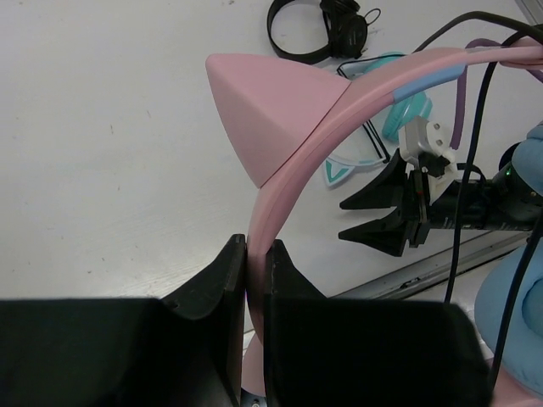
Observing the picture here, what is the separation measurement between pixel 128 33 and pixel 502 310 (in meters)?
0.663

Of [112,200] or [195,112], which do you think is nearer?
[112,200]

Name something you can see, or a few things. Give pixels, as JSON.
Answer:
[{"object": "band", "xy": [283, 165]}]

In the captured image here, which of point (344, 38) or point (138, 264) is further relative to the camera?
point (344, 38)

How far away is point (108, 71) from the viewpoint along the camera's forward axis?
0.564 metres

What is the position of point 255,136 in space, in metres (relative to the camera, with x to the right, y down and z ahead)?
(-0.005, -0.024, 0.116)

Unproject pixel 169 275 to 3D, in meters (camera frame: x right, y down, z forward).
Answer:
(-0.151, 0.102, 0.490)

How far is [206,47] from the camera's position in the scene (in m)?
0.584

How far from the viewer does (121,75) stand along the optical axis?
563 mm

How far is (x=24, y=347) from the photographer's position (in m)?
0.031

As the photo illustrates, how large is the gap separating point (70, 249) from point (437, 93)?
0.652m

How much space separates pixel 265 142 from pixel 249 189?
414mm

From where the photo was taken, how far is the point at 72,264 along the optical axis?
48.7cm

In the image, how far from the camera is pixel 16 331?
0.032 m

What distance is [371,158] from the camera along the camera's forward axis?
54.4 cm

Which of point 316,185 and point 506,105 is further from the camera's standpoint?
point 506,105

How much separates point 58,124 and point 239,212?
331 mm

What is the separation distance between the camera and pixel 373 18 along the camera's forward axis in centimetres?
61.4
